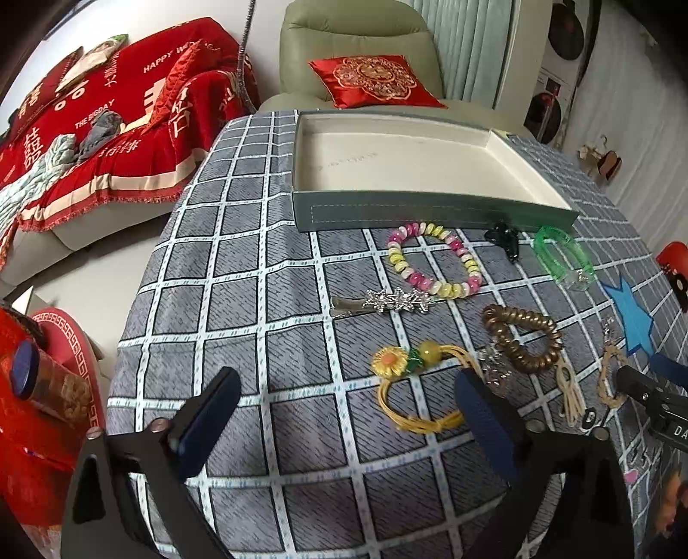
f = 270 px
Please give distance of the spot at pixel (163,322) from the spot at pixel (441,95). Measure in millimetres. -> approx. 1469 millimeters
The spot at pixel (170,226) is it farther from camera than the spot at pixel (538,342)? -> yes
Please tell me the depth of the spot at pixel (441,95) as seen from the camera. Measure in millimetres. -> approx. 1006 millimeters
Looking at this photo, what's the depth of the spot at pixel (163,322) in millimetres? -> approx. 141 millimeters
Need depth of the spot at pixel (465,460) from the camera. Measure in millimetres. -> approx. 105 millimeters
